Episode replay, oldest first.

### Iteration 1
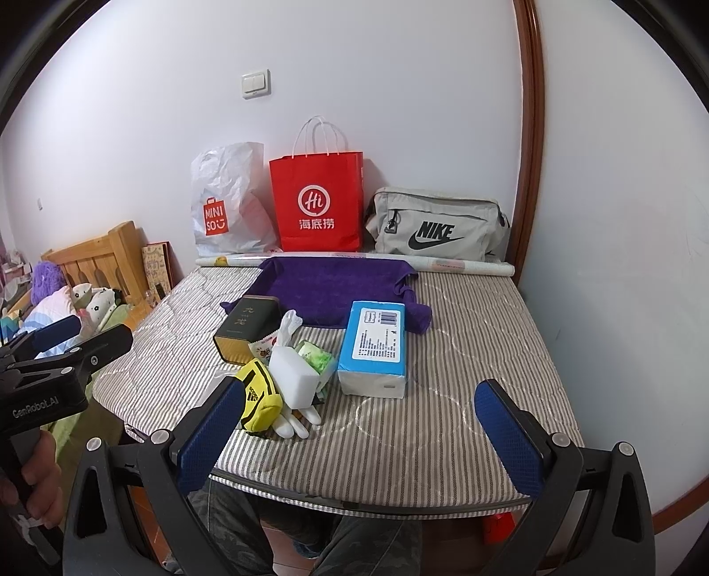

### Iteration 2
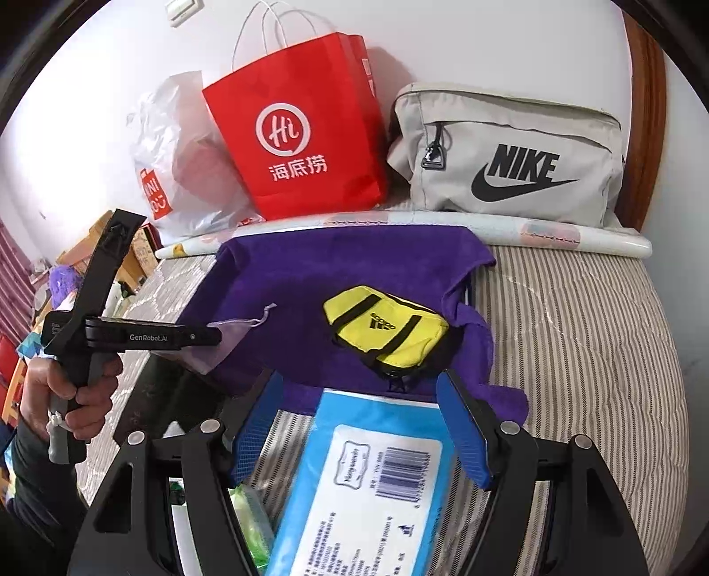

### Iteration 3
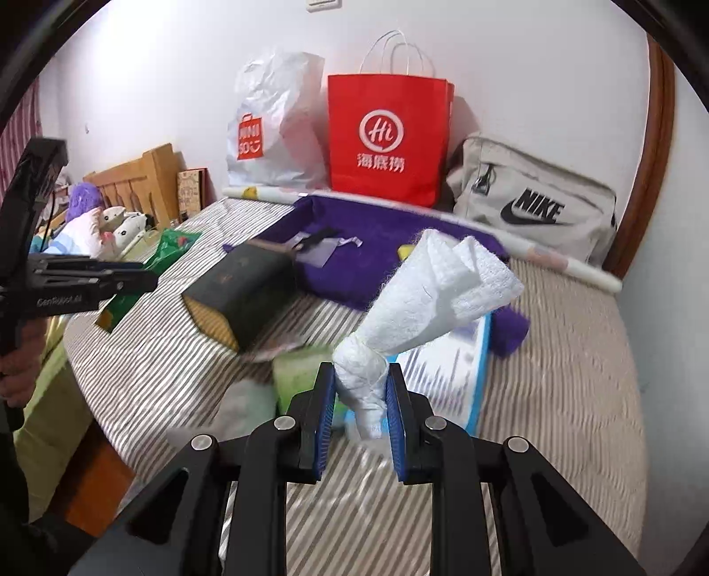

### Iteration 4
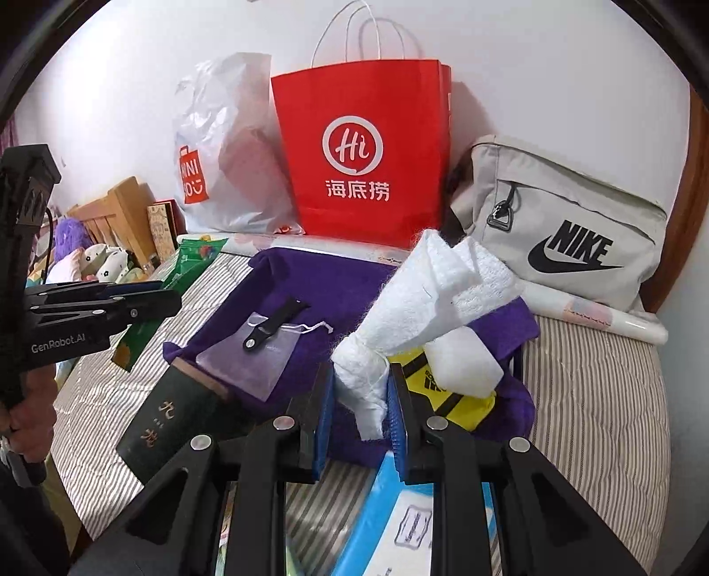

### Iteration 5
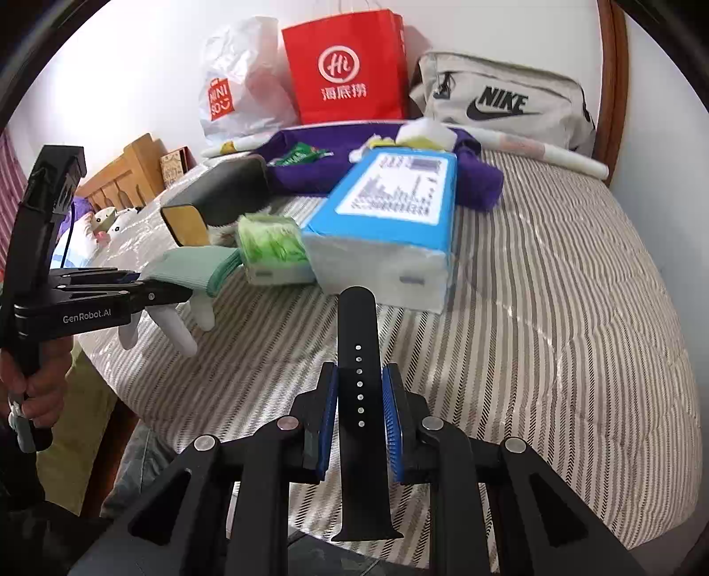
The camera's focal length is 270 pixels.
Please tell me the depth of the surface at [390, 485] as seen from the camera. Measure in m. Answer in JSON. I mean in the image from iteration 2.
{"estimate_m": 0.124}
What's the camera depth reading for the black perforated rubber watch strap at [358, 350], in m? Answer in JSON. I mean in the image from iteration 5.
{"estimate_m": 0.130}
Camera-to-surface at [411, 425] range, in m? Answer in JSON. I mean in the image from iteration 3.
{"estimate_m": 0.076}
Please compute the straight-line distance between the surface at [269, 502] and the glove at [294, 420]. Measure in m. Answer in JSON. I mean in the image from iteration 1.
{"estimate_m": 0.343}
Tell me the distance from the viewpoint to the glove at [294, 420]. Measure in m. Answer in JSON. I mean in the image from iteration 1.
{"estimate_m": 0.323}
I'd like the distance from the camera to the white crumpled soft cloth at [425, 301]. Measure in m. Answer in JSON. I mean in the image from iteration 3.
{"estimate_m": 0.087}
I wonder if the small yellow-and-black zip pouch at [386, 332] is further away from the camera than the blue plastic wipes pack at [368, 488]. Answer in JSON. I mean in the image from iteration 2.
{"estimate": true}
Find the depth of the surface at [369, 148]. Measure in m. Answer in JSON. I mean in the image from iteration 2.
{"estimate_m": 0.330}
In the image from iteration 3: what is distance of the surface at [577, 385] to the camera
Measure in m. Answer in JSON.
{"estimate_m": 0.239}
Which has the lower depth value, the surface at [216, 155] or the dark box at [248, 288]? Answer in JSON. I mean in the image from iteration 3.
{"estimate": "dark box at [248, 288]"}
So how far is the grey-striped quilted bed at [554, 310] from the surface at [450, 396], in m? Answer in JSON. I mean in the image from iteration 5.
{"estimate_m": 0.110}
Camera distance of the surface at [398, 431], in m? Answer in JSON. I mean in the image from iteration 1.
{"estimate_m": 0.334}
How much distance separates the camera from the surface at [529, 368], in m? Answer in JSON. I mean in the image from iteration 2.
{"estimate_m": 0.205}
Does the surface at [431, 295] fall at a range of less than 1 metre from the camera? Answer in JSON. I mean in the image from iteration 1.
{"estimate": true}
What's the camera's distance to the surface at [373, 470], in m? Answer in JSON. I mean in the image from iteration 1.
{"estimate_m": 0.289}
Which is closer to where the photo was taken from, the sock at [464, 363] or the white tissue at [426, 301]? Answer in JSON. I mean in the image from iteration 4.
{"estimate": "white tissue"}
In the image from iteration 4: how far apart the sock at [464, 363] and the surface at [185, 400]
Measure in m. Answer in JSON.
{"estimate_m": 0.230}
